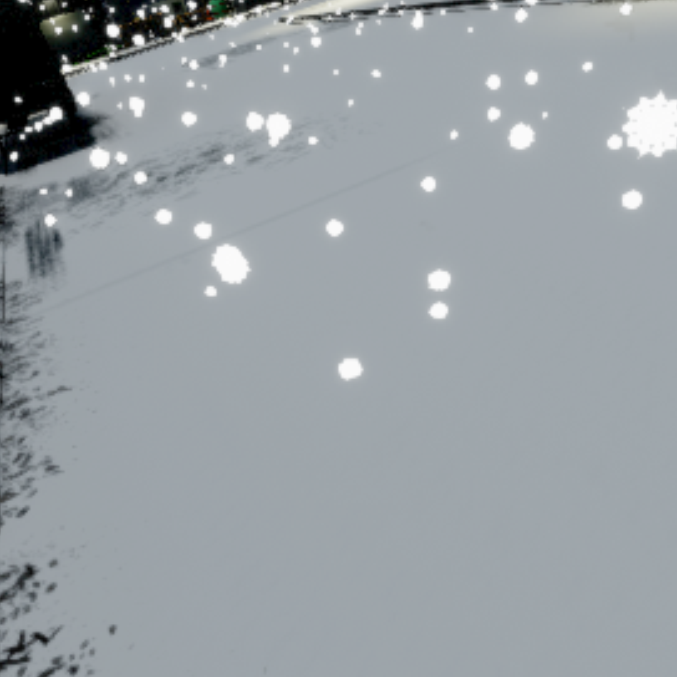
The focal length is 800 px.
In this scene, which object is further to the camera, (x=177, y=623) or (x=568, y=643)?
(x=177, y=623)

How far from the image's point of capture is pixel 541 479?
430cm

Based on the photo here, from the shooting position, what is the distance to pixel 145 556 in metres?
4.88

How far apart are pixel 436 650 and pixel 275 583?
42.7 inches

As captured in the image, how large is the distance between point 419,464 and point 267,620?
133 centimetres

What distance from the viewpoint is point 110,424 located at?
669 cm

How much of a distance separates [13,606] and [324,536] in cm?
193

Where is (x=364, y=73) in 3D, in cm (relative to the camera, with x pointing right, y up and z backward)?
(74, 646, -1991)

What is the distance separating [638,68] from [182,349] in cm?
870

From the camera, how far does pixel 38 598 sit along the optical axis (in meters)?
4.87

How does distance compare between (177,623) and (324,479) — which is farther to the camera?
(324,479)

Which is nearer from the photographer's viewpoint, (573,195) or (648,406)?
(648,406)

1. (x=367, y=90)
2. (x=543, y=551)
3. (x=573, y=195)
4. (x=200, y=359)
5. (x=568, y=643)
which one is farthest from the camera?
(x=367, y=90)

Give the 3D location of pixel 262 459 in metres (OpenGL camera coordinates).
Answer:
(-0.49, -0.82, -5.44)

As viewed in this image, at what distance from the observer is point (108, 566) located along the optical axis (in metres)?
4.93

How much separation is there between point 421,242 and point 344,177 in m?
3.62

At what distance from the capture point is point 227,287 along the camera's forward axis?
882 centimetres

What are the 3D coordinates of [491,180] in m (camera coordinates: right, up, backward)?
(1.84, 1.85, -9.36)

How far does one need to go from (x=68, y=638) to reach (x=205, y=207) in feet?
28.7

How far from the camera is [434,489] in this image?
455 cm

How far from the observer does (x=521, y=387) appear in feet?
17.0

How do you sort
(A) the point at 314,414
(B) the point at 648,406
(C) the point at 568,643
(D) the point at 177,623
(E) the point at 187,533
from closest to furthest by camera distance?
(C) the point at 568,643 → (D) the point at 177,623 → (B) the point at 648,406 → (E) the point at 187,533 → (A) the point at 314,414

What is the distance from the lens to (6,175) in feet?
72.3
